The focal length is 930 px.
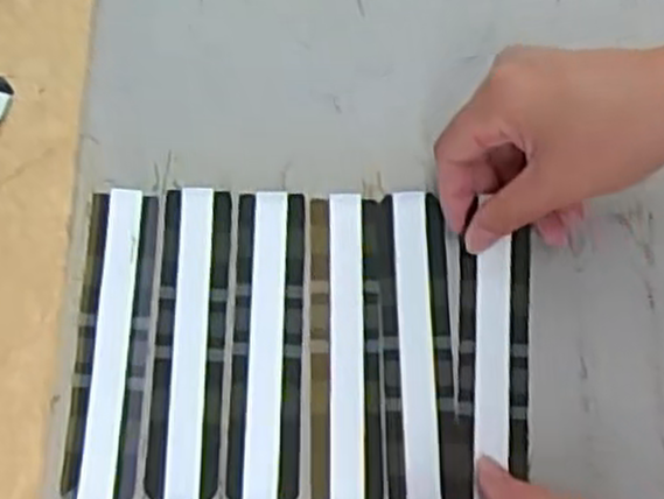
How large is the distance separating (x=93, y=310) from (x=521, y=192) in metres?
0.197

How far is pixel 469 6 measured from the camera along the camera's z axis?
1.544ft

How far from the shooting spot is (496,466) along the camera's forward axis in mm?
411

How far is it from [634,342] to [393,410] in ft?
0.383

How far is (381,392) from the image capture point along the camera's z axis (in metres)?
0.420

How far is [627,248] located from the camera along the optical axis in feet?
1.458

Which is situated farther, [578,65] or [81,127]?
[81,127]

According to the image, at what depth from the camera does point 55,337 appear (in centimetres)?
42.1

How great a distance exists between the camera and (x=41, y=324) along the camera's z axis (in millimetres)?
422

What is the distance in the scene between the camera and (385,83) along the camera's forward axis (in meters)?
0.457

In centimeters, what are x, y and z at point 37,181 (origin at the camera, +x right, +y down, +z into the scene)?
(-14.0, -3.2, 43.9)

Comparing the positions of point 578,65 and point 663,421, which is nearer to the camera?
point 578,65

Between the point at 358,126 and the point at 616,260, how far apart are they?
0.447 feet

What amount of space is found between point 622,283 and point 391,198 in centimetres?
11.4

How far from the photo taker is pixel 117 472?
1.333ft

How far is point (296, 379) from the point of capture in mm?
422

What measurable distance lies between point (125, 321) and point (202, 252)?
0.047 m

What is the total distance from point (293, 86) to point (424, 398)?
0.162 metres

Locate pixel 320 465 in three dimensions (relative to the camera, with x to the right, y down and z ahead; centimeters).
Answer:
(-0.5, 9.3, 40.8)

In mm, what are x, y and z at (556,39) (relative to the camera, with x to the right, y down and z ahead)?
(112, -105, 467)

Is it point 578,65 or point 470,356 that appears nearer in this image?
point 578,65
